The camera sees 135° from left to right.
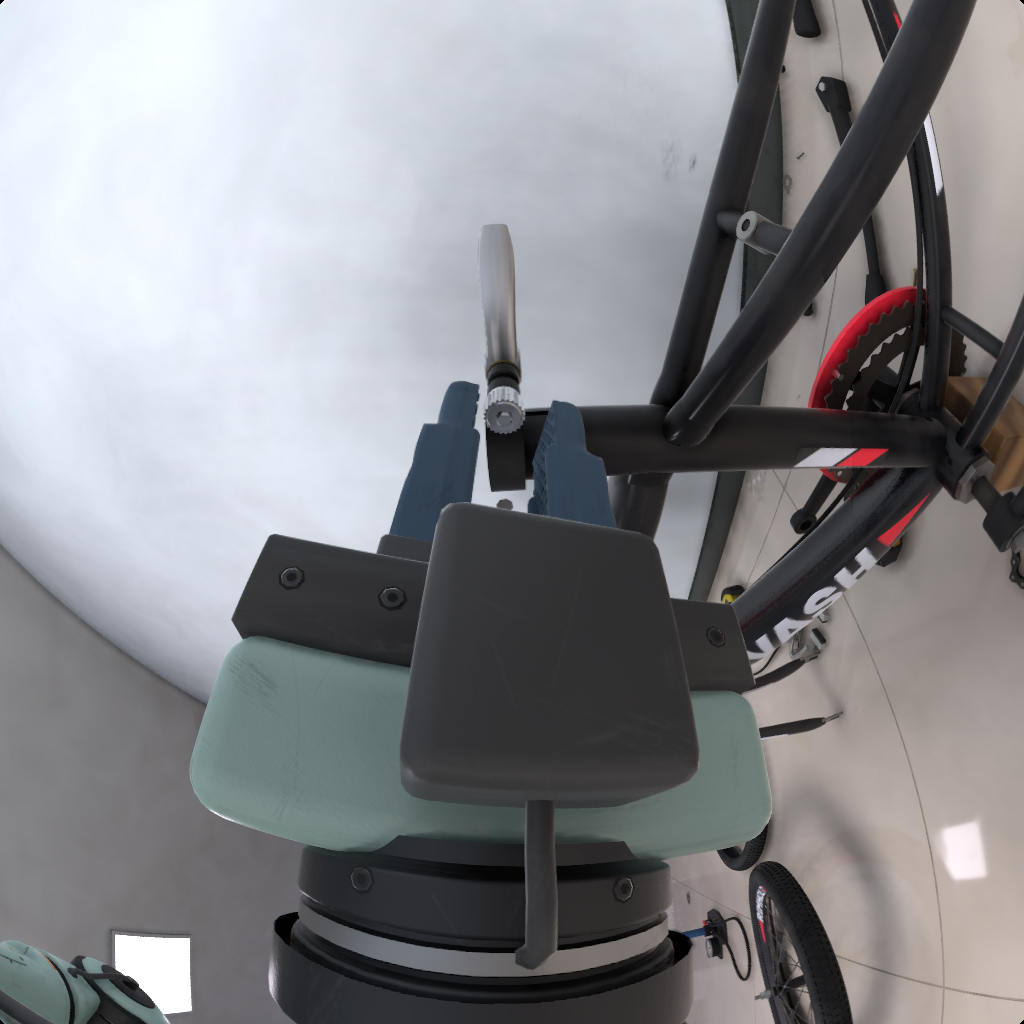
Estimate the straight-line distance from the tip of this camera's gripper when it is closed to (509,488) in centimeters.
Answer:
4.3

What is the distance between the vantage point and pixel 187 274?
1.474 ft

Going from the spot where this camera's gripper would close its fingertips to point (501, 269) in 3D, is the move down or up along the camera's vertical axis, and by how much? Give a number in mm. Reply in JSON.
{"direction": "up", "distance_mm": 71}

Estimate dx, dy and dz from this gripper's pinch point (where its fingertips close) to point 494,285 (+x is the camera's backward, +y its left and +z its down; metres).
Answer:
(-0.012, 0.006, -0.064)

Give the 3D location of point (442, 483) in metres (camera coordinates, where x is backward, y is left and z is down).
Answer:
(-0.103, 0.017, -0.007)

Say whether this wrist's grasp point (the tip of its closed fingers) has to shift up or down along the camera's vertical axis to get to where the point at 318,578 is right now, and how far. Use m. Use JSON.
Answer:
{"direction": "down", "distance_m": 0.043}

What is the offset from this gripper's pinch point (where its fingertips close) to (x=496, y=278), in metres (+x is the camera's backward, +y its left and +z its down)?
(-0.011, 0.005, -0.067)

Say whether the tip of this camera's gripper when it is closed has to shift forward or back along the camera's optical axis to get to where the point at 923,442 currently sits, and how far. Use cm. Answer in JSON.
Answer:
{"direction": "forward", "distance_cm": 2.1}

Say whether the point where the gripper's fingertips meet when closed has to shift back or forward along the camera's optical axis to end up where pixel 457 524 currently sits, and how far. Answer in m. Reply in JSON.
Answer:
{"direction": "back", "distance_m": 0.102}

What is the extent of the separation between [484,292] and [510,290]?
1.1 cm

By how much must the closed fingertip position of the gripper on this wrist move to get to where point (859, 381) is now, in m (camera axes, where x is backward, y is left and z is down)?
(-0.059, -0.232, -0.054)

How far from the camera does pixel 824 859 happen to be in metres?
0.423

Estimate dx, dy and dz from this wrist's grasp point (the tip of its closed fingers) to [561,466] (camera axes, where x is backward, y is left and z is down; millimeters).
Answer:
(35, -15, 19)

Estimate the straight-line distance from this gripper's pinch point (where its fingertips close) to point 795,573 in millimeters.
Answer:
262

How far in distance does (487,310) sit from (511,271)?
0.067 feet

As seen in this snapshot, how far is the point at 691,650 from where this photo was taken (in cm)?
7.3

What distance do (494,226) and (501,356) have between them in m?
0.061

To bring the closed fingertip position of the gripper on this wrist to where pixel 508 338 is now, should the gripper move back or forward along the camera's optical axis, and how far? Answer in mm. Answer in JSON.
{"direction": "forward", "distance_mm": 21}

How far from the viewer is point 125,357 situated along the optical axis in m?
0.522

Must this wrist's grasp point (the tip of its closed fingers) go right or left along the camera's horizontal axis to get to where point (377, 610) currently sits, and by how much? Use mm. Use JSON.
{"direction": "left", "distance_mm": 20}
